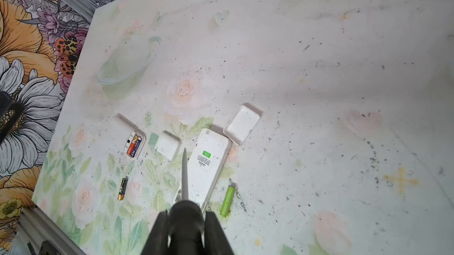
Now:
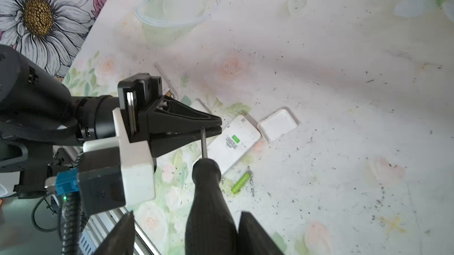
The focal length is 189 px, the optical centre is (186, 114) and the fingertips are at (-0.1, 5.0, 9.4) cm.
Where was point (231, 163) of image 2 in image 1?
[210, 182]
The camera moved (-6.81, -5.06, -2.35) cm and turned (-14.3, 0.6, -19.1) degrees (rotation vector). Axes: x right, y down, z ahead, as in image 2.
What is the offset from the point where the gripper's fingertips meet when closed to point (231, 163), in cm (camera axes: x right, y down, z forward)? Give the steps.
Match in image 1: (210, 182)
Lens distortion: small
Corrected for the turn = (210, 182) rotated by (14.3, -0.6, 19.1) degrees = (192, 136)
Shift in x = 192 - 231 = -39 px
Pixels from centre = 192 - 186 = 6 px
Depth = (focal length * move right - pixels from centre * move ahead) / shift = (189 * (-6.81) - 6 * (-2.35)) / (-39) = (-1287.09 - (-14.1)) / (-39) = -1272.99 / (-39) = 32.6 cm
Right of the camera ~ 7.8 cm
Down from the camera ~ 7.9 cm
Offset = (right, down, depth) - fingertips = (7.8, 7.9, 32.6) - (-0.1, 5.0, 9.4) = (7.9, 2.9, 23.2) cm
Between the fingers? no
